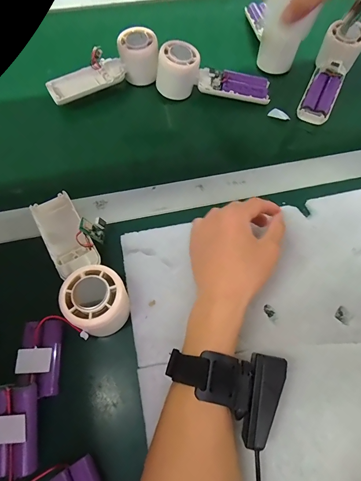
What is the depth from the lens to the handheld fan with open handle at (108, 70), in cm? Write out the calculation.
Opposite edges: (45, 84), (157, 57)
Physical span across the line of sight ≈ 16.8 cm
Span in the image = √((157 − 45)² + (84 − 57)²) = 115 px
Focal length ≈ 300 px
Depth = focal length × physical span ÷ span in the image = 300 × 16.8 ÷ 115 = 43.8 cm
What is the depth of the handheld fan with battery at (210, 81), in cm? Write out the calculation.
Opposite edges: (156, 75), (269, 81)
Physical span across the line of sight ≈ 15.9 cm
Span in the image = √((269 − 156)² + (81 − 75)²) = 113 px
Depth = focal length × physical span ÷ span in the image = 300 × 15.9 ÷ 113 = 42.2 cm
